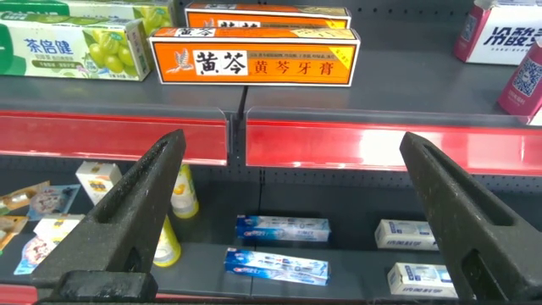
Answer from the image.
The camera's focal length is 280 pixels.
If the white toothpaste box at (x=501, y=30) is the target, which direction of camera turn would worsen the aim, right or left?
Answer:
left
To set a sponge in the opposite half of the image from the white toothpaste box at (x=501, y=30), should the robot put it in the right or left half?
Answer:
left
